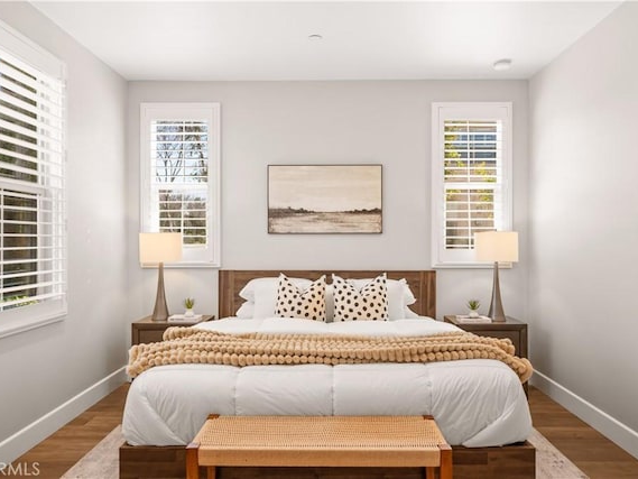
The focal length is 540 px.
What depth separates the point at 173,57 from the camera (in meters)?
4.31

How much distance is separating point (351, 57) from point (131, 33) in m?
1.64

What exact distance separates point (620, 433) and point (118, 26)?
417 centimetres

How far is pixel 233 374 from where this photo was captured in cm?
273

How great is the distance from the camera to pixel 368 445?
2251 mm

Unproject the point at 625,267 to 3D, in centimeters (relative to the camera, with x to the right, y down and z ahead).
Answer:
(187, 17, 328)

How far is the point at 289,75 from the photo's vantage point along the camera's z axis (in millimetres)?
4770

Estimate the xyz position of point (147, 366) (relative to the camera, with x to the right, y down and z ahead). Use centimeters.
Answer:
(-90, 66, 285)

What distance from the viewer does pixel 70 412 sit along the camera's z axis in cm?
378

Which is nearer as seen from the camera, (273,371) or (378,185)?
(273,371)

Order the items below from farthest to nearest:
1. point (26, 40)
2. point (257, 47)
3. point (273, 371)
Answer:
point (257, 47) → point (26, 40) → point (273, 371)

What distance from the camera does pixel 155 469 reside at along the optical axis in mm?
2558

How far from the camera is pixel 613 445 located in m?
3.28

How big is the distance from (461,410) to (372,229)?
245 cm

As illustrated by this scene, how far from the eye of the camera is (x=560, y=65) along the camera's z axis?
4209 mm

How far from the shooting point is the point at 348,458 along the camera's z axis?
2.22 metres

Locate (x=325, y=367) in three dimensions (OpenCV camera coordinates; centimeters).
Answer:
(4, 66, 279)

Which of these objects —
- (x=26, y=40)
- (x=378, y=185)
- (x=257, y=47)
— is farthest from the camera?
(x=378, y=185)

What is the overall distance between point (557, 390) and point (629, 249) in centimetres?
148

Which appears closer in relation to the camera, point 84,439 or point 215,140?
point 84,439

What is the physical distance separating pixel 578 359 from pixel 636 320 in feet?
2.72

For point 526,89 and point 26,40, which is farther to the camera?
point 526,89

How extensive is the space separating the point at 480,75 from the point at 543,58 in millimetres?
576
